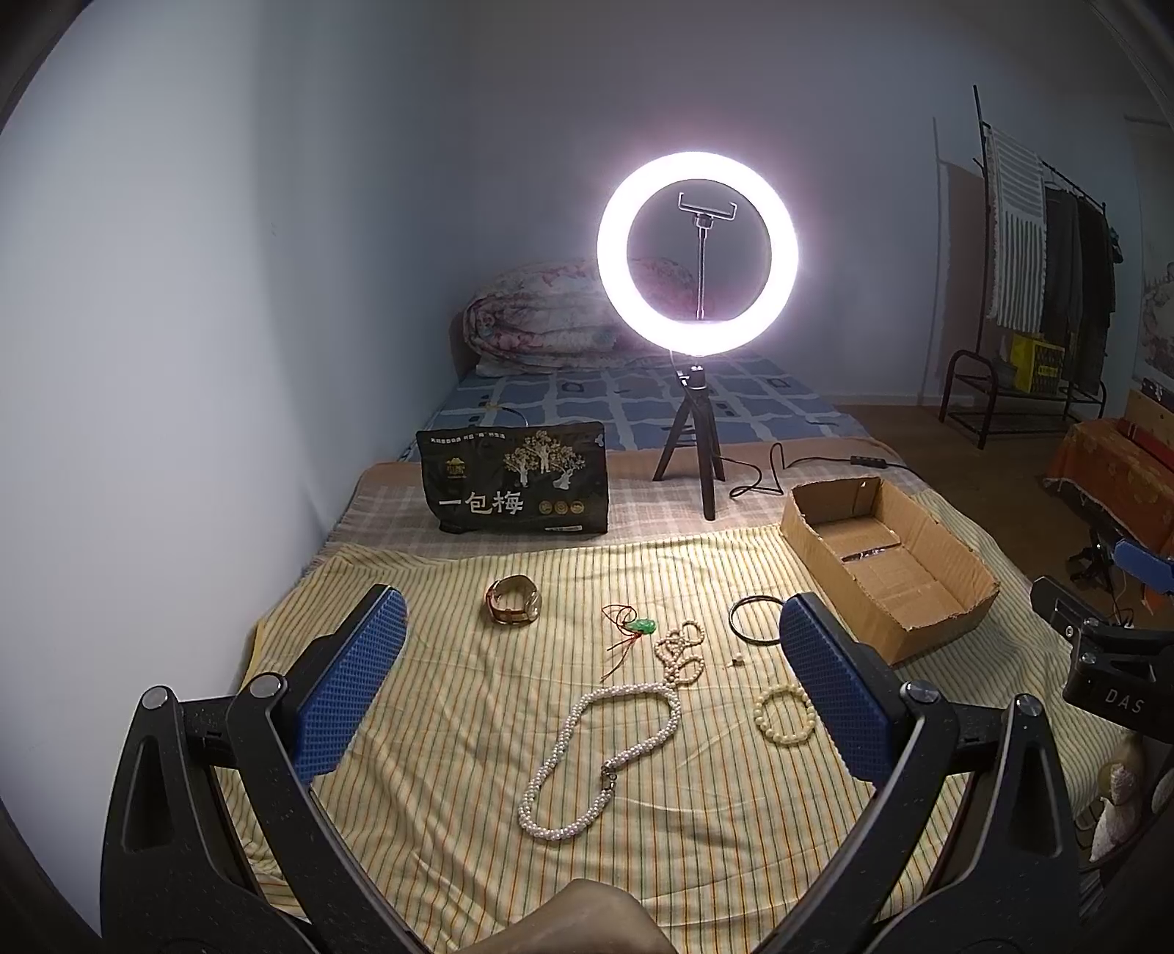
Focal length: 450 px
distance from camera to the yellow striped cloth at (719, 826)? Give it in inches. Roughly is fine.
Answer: about 9 in
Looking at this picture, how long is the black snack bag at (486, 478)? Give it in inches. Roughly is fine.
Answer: about 9 in
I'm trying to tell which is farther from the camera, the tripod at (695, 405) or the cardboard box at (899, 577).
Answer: the tripod
